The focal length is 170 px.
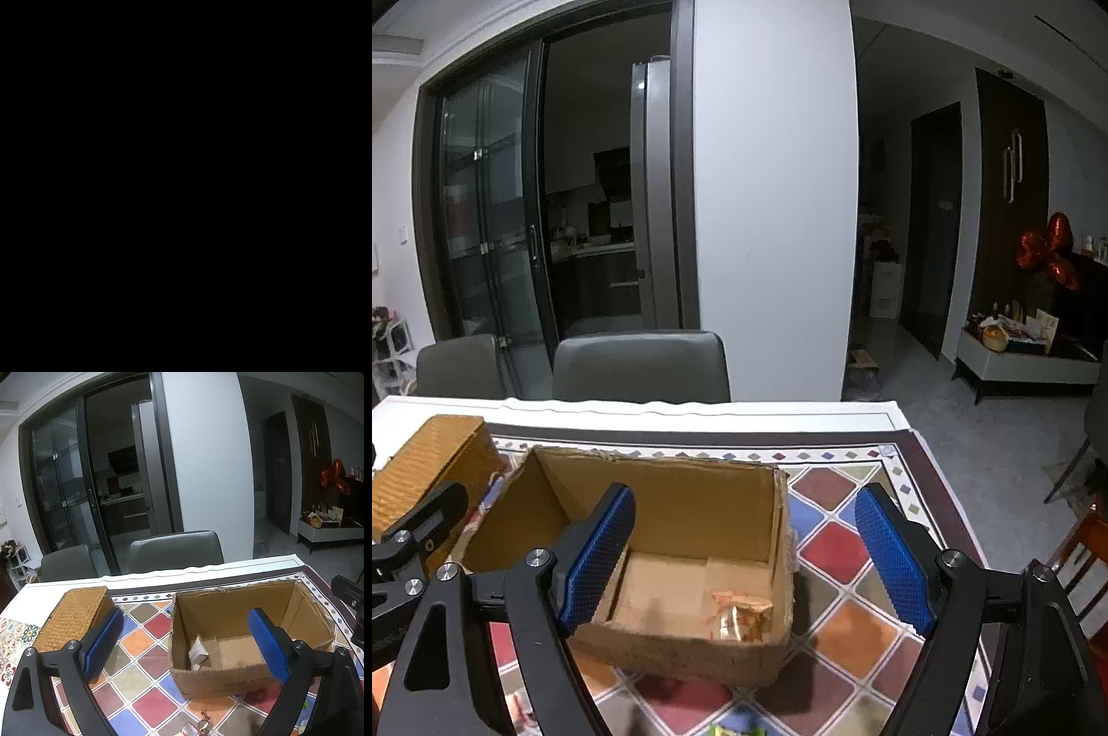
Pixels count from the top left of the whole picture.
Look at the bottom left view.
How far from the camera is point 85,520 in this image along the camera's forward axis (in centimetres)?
144.2

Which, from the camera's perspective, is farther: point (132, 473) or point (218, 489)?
point (132, 473)

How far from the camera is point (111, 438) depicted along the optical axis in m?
2.646

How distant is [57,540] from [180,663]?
1.904 m

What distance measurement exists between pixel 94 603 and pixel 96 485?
132.5 centimetres

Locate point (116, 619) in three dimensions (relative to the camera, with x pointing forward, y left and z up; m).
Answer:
(0.097, 0.041, -0.041)

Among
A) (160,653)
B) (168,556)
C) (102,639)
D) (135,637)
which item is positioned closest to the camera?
(102,639)

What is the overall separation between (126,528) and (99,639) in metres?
3.489

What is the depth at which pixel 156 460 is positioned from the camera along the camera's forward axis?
1233 millimetres

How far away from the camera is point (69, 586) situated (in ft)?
2.091

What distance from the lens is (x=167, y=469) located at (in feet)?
3.791

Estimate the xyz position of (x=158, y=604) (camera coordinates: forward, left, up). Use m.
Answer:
(0.488, 0.069, -0.148)

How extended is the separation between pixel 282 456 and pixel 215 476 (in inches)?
78.74

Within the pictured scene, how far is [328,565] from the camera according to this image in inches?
62.50

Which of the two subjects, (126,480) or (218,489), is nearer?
(218,489)

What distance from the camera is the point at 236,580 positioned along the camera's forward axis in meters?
0.536

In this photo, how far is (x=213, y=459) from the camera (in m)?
1.117
